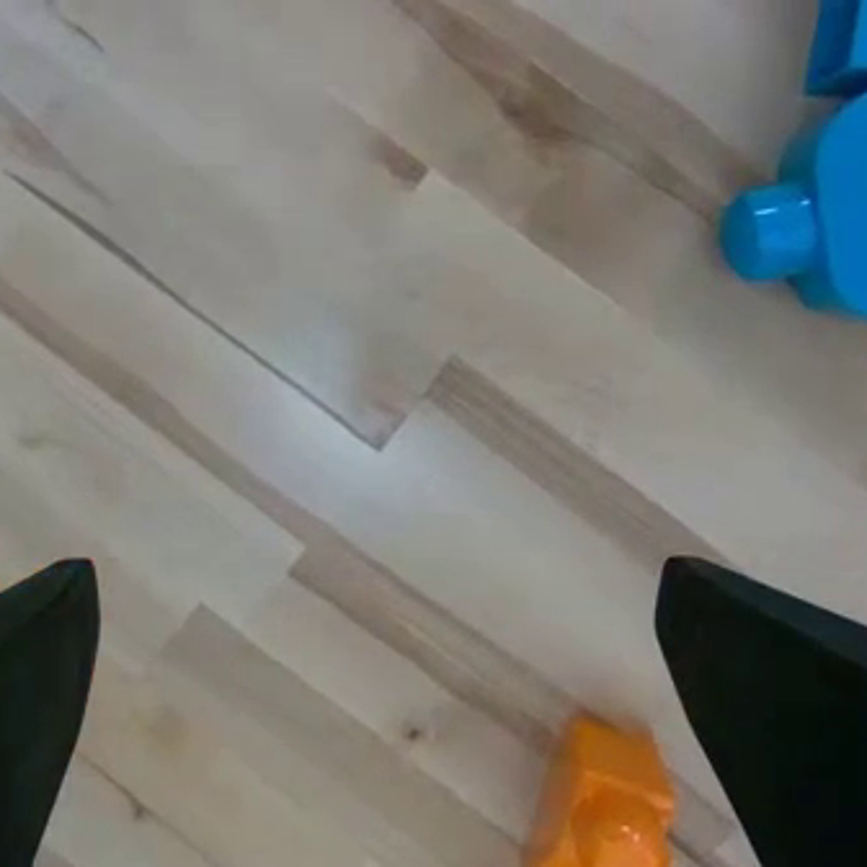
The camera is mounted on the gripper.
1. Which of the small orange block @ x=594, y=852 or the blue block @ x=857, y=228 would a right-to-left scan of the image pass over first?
the blue block
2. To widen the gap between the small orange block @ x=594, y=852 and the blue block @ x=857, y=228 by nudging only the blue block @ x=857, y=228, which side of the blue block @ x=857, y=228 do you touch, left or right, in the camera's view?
left
